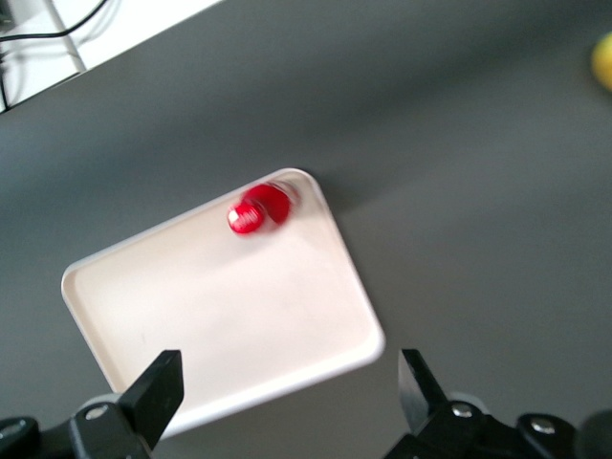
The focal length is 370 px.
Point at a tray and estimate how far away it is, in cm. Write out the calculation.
Location: (239, 316)
Edges: (99, 366), (349, 255)
Apparent size = √((349 − 99)² + (366 − 255)²) = 274 px
True size ≈ 38.5 cm
Distance from the camera = focal length × true size / apparent size = 370 × 38.5 / 274 = 52.0 cm
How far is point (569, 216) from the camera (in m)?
0.45
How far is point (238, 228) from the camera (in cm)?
32.9
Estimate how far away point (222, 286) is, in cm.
49.1
